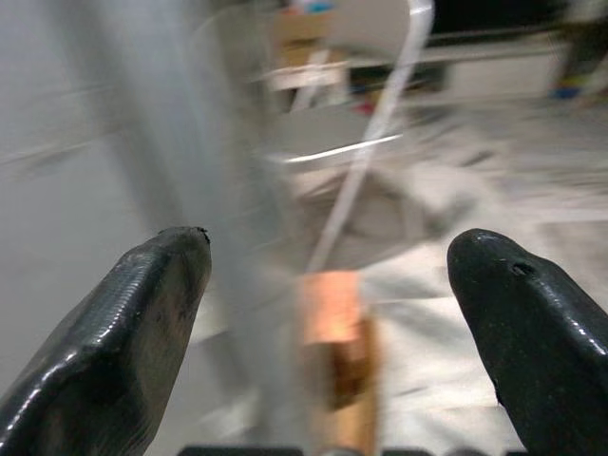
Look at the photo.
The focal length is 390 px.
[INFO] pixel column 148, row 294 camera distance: 6.8 centimeters.
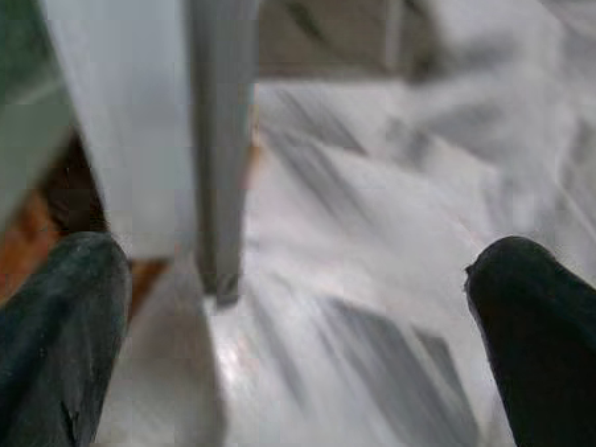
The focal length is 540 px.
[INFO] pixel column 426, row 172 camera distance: 101.8 centimeters.
